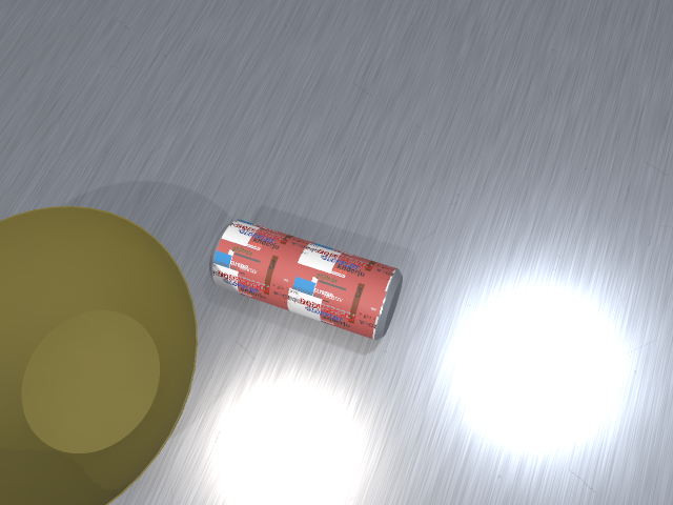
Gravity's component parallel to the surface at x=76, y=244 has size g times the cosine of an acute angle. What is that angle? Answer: 33 degrees
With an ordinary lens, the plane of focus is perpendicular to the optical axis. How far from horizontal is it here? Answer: 23 degrees
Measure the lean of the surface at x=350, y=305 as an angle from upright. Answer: 55 degrees
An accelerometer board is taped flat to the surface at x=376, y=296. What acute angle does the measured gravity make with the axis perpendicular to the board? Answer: 9 degrees
